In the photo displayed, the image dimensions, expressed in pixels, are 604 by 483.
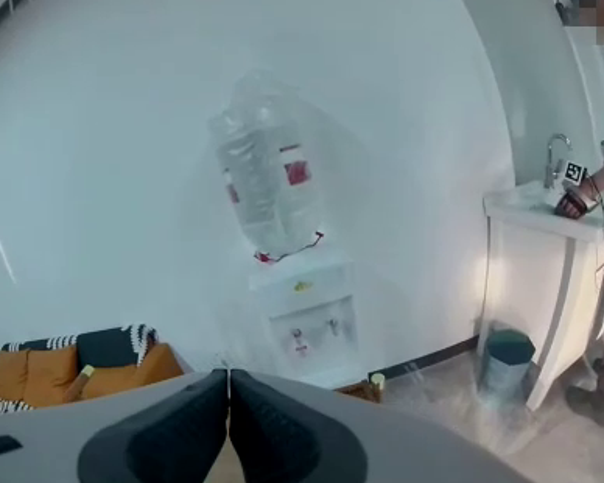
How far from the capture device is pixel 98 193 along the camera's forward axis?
0.744 m

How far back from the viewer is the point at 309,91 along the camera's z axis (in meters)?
0.802

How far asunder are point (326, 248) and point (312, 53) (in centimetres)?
71.1

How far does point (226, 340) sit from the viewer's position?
986 mm

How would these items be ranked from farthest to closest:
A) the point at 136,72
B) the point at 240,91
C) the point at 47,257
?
the point at 47,257, the point at 136,72, the point at 240,91

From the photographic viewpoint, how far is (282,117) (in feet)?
1.972

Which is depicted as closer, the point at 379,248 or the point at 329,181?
the point at 329,181

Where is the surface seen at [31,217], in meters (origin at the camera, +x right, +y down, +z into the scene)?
(-1.343, -0.157, 0.683)

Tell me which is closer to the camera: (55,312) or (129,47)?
(129,47)

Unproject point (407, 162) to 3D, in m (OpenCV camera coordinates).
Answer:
(0.417, -0.301, 0.918)

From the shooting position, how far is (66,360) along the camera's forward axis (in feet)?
2.373

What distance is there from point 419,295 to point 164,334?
1209 millimetres

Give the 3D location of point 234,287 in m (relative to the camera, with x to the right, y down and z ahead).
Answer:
(-0.273, 0.191, 0.926)

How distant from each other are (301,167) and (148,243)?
689 millimetres

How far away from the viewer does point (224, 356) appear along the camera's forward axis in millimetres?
1007

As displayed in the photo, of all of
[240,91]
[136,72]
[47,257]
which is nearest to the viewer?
[240,91]

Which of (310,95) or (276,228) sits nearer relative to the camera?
(276,228)

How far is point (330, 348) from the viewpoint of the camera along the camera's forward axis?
28.69 inches

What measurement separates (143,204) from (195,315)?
21.20 inches

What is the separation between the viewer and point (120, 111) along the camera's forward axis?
68.9 centimetres

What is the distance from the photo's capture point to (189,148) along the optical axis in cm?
77.5

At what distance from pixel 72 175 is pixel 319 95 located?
109.9cm

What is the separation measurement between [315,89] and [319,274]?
2.162ft
